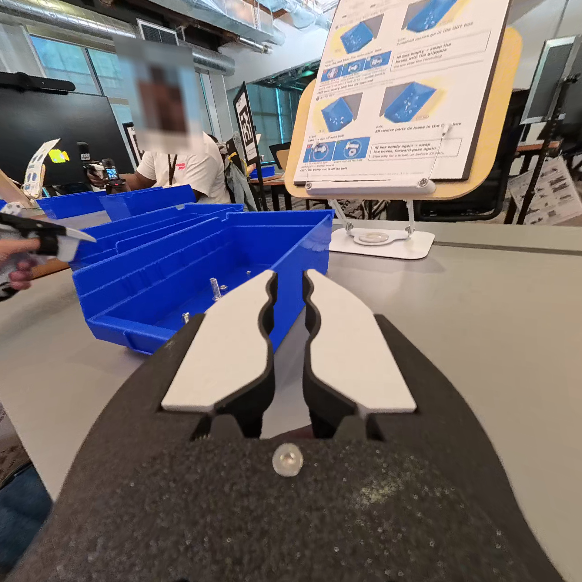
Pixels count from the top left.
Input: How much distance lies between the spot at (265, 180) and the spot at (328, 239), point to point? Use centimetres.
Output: Roughly 282.3 cm.
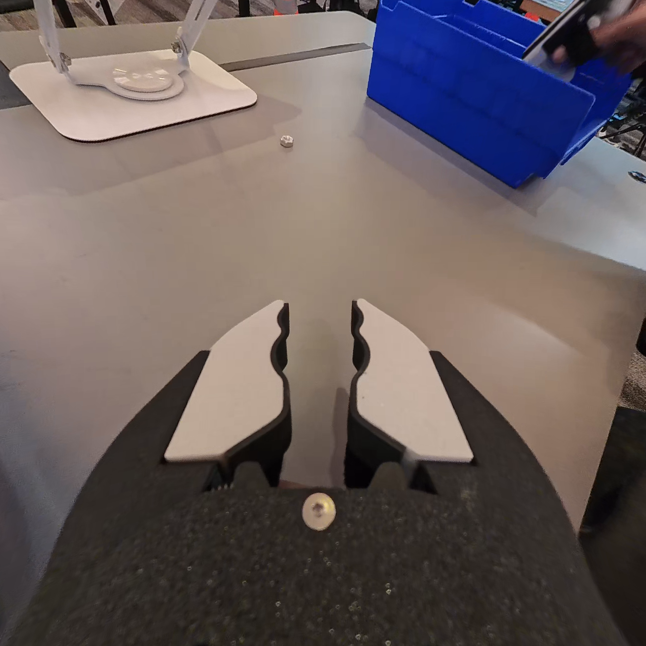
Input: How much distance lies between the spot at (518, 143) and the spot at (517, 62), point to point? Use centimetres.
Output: Roughly 7.5 cm.
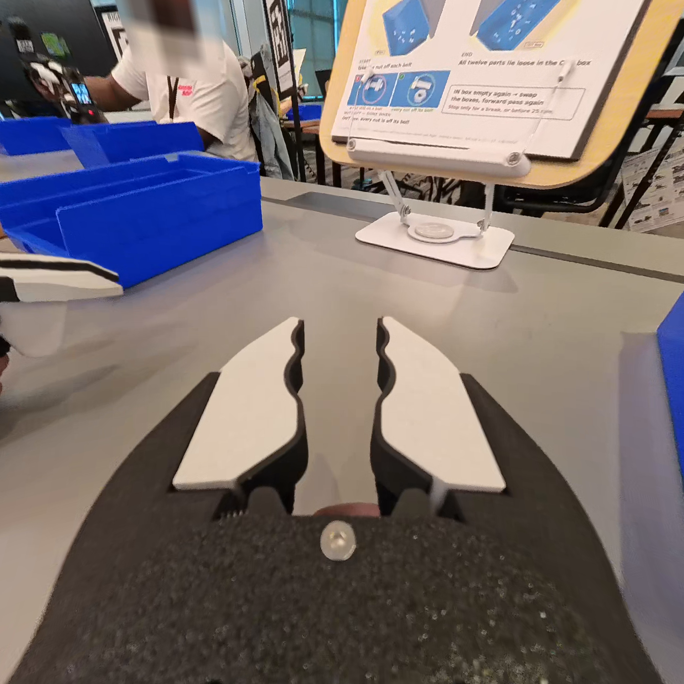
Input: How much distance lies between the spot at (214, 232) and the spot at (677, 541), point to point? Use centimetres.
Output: Roughly 54.2 cm.
